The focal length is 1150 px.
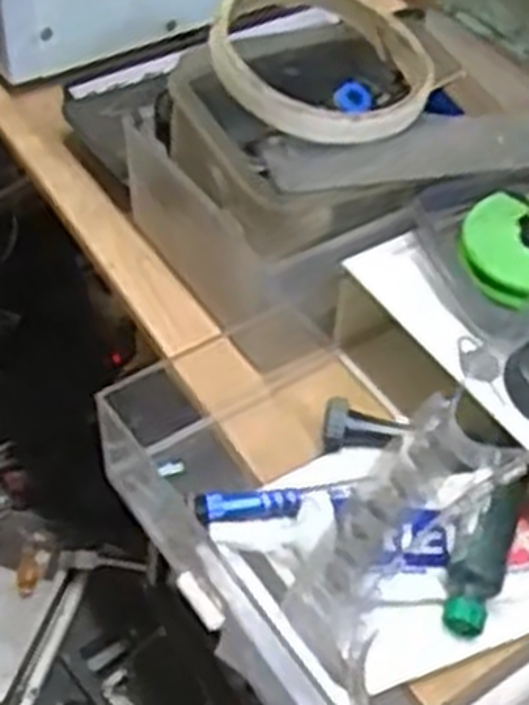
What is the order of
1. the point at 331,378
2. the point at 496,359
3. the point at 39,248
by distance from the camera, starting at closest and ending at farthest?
the point at 496,359
the point at 331,378
the point at 39,248

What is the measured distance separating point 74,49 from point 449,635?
13.73 inches

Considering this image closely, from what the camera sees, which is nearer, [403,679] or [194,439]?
[403,679]

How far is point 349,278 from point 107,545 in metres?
0.495

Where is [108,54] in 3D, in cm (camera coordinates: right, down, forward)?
(-8.0, -15.4, 58.1)

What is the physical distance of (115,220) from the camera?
0.510m

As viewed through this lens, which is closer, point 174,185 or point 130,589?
point 174,185

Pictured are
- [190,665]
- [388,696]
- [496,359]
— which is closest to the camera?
[388,696]

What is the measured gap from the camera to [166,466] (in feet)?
1.363

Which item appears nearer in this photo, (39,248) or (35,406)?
(35,406)

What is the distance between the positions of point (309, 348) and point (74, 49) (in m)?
0.220

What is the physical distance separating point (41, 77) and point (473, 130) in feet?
0.756

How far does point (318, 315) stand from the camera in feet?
1.485

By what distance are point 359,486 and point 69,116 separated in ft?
0.830

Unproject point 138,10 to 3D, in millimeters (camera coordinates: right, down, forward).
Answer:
(-65, -176, 578)

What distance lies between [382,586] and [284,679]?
0.045m

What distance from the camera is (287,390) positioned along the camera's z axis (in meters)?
0.451

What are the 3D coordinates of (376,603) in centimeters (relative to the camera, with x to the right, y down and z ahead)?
(3.5, 7.9, 37.2)

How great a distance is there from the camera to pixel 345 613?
0.360 m

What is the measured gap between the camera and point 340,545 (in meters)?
0.371

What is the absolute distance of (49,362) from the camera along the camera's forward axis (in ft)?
3.266

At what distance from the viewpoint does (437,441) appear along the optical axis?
0.401 m

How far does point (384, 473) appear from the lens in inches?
15.58
